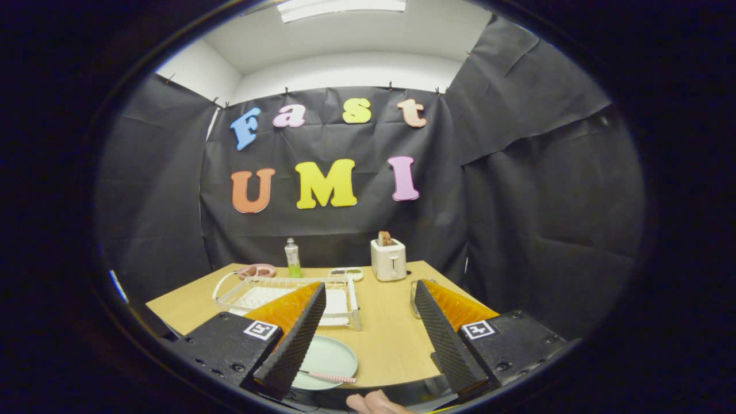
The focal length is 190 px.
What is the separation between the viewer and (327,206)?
1.06m

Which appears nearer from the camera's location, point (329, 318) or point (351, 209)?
point (329, 318)

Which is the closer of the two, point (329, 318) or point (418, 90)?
point (329, 318)

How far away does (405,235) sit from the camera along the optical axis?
1.11 m

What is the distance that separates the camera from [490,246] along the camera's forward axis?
0.87 metres

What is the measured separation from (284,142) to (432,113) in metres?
1.08

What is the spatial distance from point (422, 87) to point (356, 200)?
123.9 cm

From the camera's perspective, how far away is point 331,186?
3.504ft

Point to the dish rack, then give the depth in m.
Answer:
[285, 287], 0.617 m

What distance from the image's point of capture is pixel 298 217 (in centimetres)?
102.1

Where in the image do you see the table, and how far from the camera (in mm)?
[391,338], 330 mm

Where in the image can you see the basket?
(415,296)

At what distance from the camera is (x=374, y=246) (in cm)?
79.7

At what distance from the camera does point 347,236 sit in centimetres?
105.9

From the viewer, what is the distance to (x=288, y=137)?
3.380 ft

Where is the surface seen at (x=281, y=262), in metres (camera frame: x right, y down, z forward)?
(-0.554, 0.358, 0.979)

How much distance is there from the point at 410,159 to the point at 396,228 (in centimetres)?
51.4

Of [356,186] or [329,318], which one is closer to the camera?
[329,318]

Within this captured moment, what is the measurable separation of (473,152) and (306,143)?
105.3 cm

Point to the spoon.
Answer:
(328, 377)

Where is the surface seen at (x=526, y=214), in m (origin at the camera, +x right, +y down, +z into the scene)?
(0.667, 0.017, 0.599)
